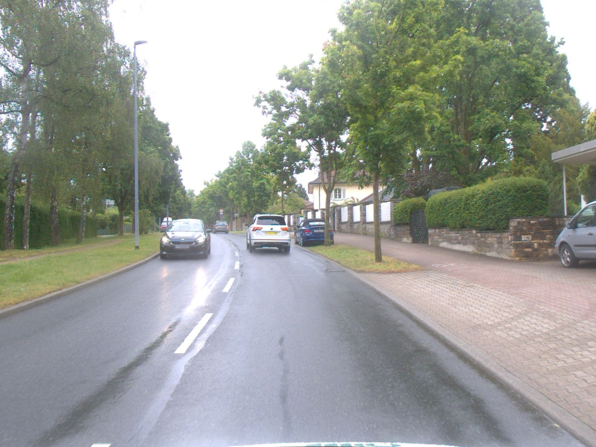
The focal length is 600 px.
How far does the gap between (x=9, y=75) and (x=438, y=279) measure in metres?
23.3

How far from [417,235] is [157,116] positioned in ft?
93.7

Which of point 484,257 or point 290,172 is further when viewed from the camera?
point 290,172

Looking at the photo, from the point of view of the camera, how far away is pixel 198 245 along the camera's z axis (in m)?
23.7

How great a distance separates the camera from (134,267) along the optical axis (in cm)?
1838

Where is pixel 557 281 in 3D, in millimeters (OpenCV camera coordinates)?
(5216, 1112, 11920)

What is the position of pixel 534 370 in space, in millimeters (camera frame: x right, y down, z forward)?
(2365, 1393, 5925)

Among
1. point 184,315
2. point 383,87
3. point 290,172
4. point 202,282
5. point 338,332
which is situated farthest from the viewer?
point 290,172

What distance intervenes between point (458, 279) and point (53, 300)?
27.5 ft

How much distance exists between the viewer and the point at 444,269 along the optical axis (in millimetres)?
15754

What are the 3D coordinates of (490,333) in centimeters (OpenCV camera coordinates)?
(248, 136, 770)

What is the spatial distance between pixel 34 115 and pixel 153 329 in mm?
25664

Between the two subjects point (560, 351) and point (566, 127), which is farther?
point (566, 127)

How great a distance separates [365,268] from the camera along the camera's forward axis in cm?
1774

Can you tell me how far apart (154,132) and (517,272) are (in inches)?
1791

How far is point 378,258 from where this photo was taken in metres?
18.8

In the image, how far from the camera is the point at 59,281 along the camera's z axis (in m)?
13.4

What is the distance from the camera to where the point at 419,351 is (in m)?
7.00

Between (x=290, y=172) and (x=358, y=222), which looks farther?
(x=290, y=172)

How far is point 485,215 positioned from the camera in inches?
819

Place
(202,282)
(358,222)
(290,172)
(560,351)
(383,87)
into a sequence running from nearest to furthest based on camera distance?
(560,351) → (202,282) → (383,87) → (358,222) → (290,172)

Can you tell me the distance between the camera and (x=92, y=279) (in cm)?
1443

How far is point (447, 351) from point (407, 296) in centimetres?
480
